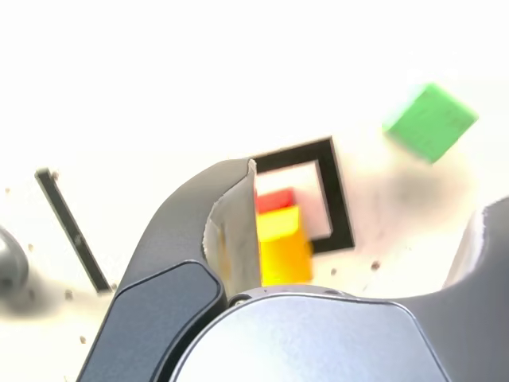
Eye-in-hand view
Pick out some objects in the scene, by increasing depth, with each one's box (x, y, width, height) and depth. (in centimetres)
- green cube: [384, 84, 94, 79]; 20.1 cm
- yellow block: [257, 206, 56, 80]; 22.9 cm
- black strip: [253, 137, 102, 116]; 25.8 cm
- red block: [256, 188, 39, 25]; 26.2 cm
- black strip: [35, 169, 76, 123]; 31.0 cm

